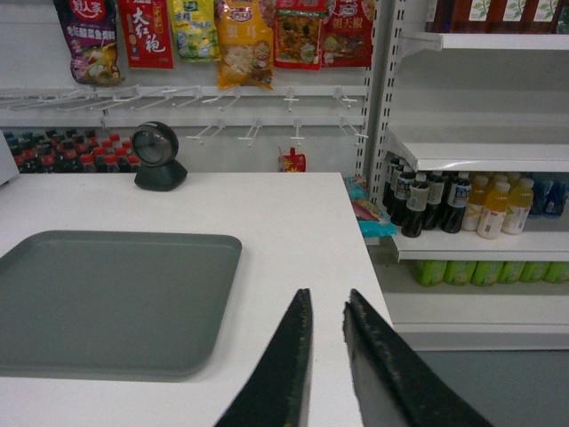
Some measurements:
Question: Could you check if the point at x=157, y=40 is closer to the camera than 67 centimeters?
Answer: no

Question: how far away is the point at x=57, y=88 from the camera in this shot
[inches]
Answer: about 44 inches

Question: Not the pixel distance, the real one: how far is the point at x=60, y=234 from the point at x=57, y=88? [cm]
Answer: about 80 centimeters

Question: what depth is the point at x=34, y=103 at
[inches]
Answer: about 44 inches

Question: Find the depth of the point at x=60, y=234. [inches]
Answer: about 22 inches

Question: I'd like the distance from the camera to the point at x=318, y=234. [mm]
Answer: about 598 millimeters

